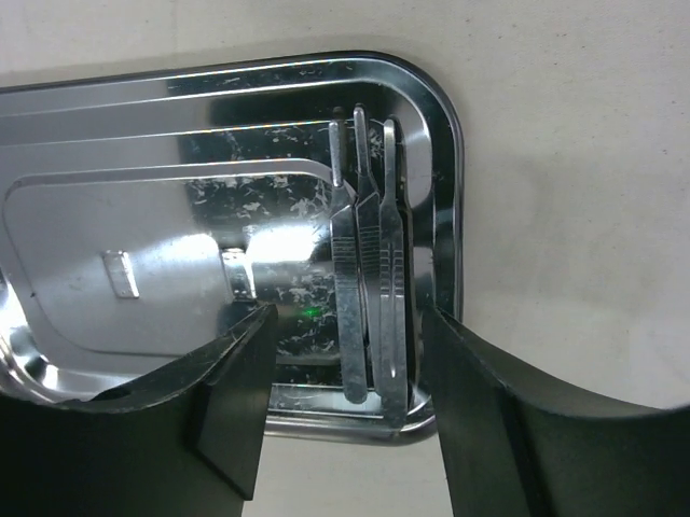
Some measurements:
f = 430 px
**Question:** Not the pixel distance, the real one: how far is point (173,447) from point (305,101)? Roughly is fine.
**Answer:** Roughly 12cm in a straight line.

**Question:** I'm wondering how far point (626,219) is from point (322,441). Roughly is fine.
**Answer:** That's roughly 17cm.

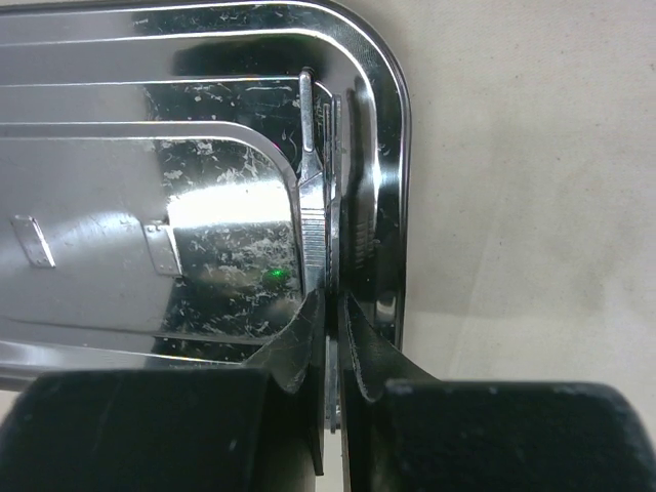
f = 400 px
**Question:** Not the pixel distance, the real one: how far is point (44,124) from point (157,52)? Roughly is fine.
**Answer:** Roughly 5cm in a straight line.

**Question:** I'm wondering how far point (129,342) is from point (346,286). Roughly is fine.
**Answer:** That's roughly 11cm.

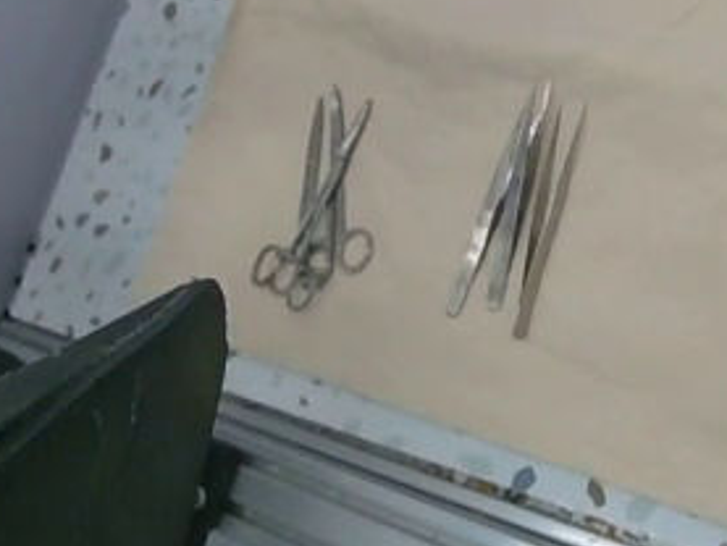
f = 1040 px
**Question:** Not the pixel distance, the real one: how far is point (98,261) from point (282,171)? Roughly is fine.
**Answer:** Roughly 20cm in a straight line.

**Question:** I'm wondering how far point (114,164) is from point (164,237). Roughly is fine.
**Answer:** That's roughly 11cm.

